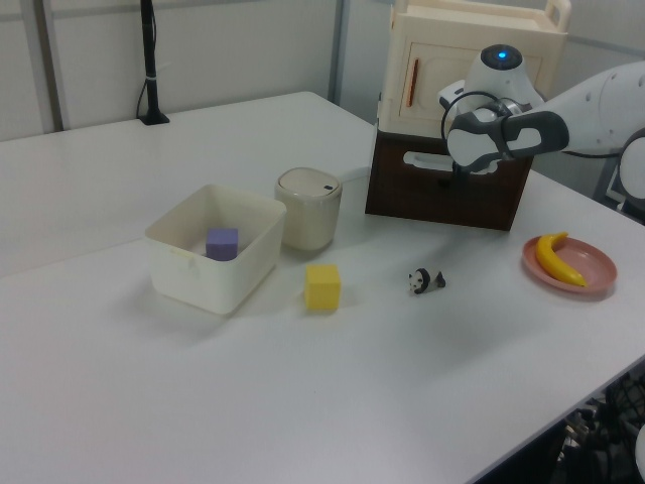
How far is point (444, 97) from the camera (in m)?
1.173
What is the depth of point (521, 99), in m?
1.015
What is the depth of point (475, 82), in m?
1.052
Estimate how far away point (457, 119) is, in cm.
102.8
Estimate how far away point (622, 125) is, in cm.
77.3
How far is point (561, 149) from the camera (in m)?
0.868
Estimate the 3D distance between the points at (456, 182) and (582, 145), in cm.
42.0
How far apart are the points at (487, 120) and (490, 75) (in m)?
0.090
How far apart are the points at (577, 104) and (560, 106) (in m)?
0.024
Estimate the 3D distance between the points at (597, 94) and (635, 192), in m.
0.184
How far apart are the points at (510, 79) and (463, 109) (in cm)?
12.6
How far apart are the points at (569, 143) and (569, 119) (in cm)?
3.5
